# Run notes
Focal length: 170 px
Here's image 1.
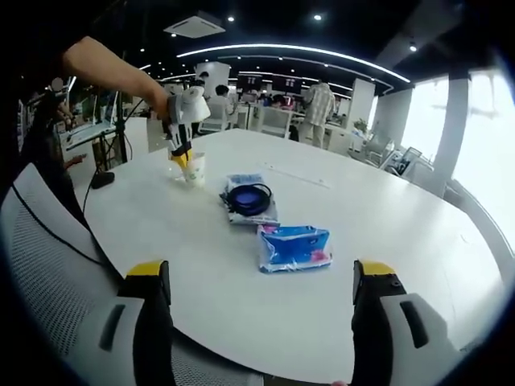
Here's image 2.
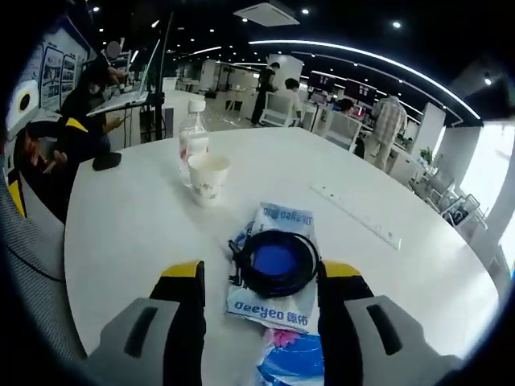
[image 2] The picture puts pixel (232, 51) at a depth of 488.5 cm.
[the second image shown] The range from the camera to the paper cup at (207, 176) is 25.9 cm.
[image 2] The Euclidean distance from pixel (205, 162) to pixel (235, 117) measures 428.5 cm.
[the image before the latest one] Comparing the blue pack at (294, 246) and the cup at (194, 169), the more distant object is the cup.
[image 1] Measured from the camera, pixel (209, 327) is 16.0 cm away.
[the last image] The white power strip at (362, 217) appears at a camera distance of 36.9 cm.
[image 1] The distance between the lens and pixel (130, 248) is 23.3 cm.
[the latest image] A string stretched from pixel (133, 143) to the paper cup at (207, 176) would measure 180.7 cm.
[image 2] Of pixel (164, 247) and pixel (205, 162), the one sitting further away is pixel (205, 162).
